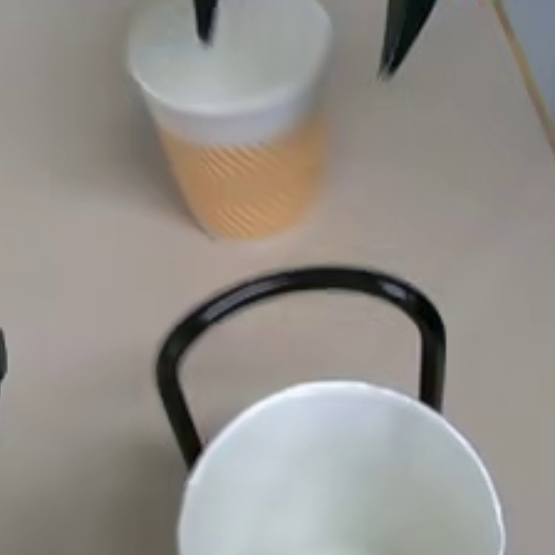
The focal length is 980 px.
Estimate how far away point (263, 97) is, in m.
0.33
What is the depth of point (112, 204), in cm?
41.1
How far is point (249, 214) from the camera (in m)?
0.38
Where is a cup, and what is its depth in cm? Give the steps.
Pixel: (234, 100)
Endpoints: (161, 139), (321, 73)
Span in pixels = sqrt((321 - 161)^2 + (139 - 73)^2) = 173 px
Real span ≈ 6.1 cm
Depth = focal length * real span / span in pixels = 980 * 6.1 / 173 = 34.6 cm
